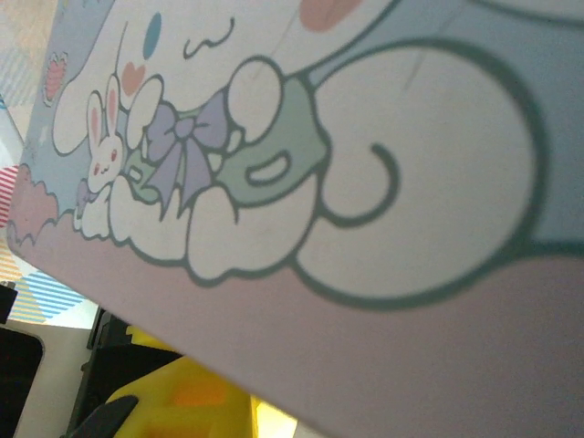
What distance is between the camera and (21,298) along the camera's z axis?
59.5 centimetres

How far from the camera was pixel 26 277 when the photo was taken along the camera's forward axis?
0.600 metres

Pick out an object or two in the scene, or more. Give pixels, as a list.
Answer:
- pale blue tin (511, 55)

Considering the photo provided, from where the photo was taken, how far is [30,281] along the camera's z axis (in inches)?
23.74

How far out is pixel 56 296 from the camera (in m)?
0.631

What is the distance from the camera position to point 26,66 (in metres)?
0.404

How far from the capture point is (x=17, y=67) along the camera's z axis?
1.386 ft

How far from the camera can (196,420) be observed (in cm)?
5.8

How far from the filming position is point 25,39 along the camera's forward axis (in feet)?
1.226
